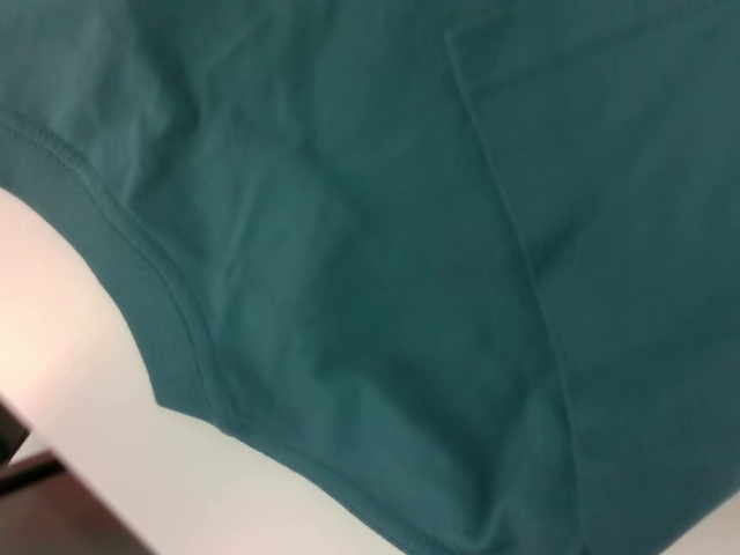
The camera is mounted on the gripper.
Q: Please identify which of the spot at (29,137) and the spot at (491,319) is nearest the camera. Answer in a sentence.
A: The spot at (29,137) and the spot at (491,319) differ in depth, and the closer of them is the spot at (491,319).
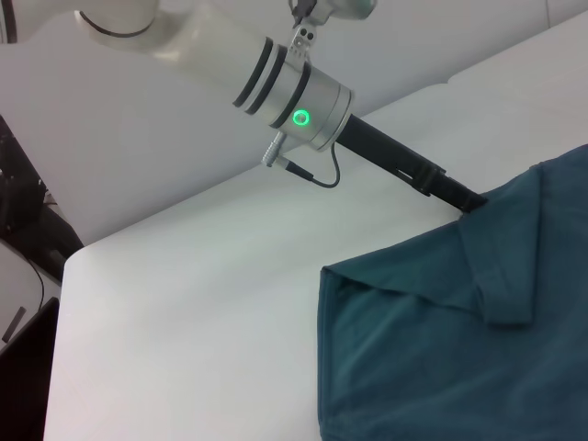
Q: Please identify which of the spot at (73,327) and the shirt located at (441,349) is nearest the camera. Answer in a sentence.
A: The spot at (73,327) and the shirt located at (441,349) differ in depth, and the closer of them is the shirt located at (441,349).
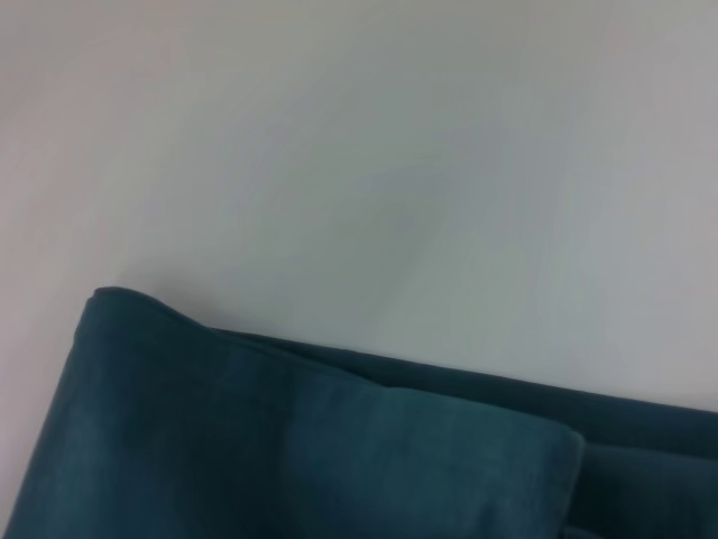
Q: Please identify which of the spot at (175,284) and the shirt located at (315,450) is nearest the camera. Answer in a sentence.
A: The spot at (175,284) and the shirt located at (315,450) differ in depth, and the closer of them is the shirt located at (315,450).
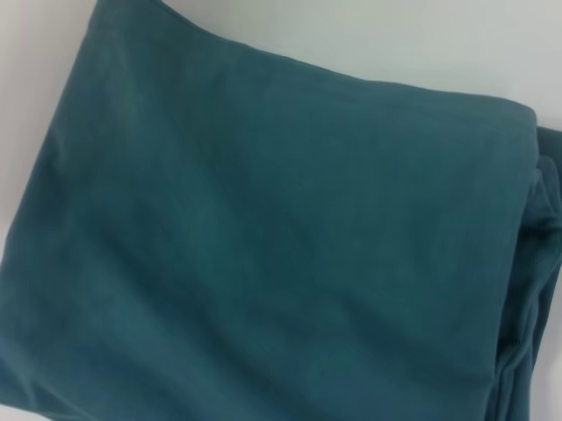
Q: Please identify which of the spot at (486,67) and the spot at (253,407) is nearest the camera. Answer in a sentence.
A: The spot at (486,67) and the spot at (253,407) differ in depth, and the closer of them is the spot at (253,407).
